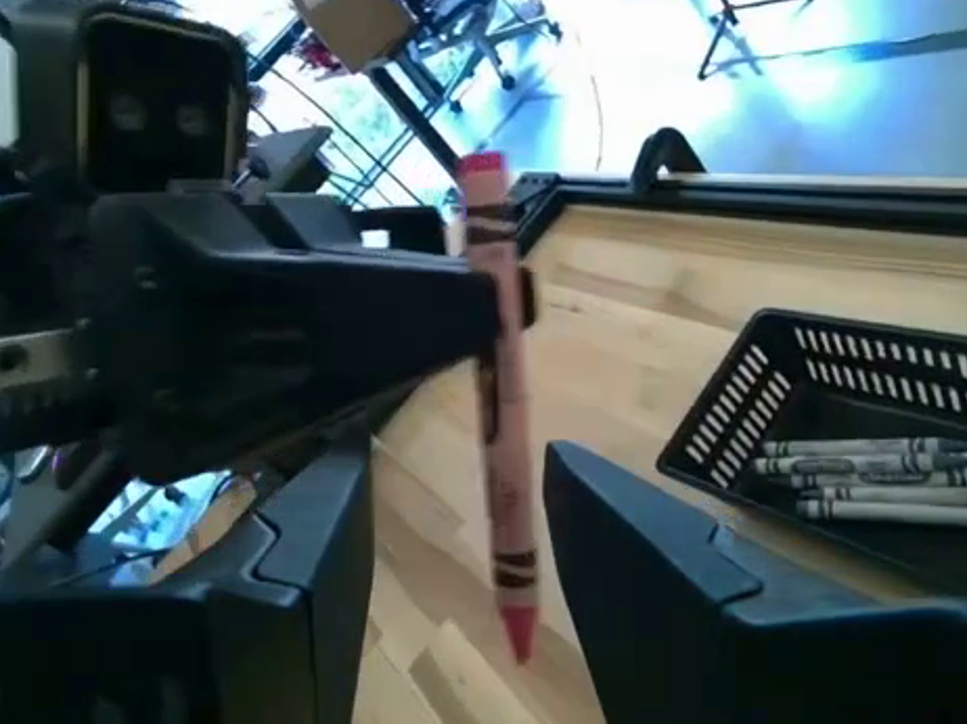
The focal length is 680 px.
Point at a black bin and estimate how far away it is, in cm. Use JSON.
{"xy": [821, 377], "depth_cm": 36.9}
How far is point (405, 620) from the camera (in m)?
0.482
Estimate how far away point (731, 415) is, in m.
0.368
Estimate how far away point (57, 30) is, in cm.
15.5
